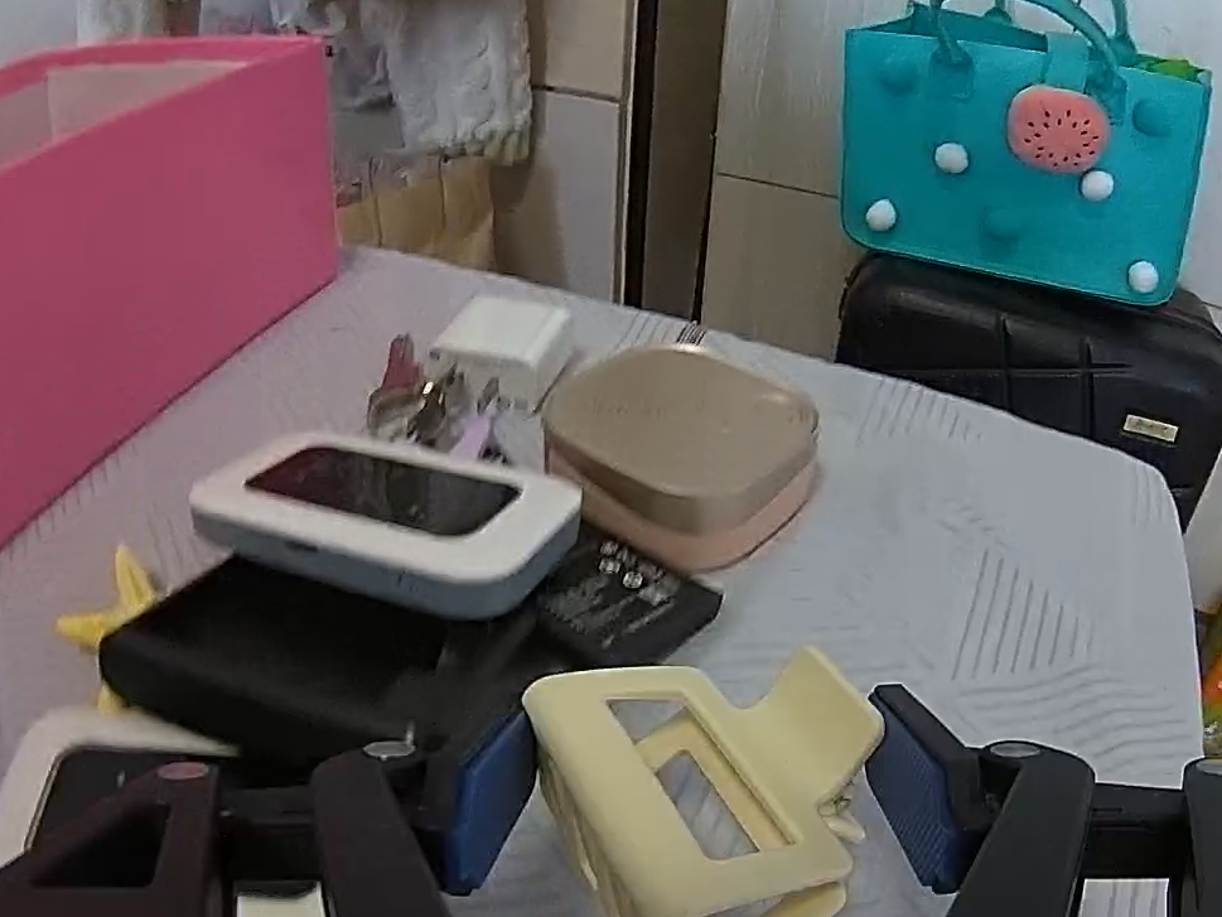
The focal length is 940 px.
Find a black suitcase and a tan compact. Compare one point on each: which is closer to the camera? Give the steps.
Black suitcase: pixel (1038, 370), depth ≈ 73.2 cm
Tan compact: pixel (680, 432), depth ≈ 27.1 cm
Depths: 27.1 < 73.2
Answer: tan compact
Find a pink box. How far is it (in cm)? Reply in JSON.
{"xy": [15, 333], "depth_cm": 22.3}
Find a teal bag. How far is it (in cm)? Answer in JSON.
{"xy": [1020, 155], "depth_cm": 66.7}
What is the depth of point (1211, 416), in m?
0.702
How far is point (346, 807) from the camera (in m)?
0.082
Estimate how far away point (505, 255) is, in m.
1.264
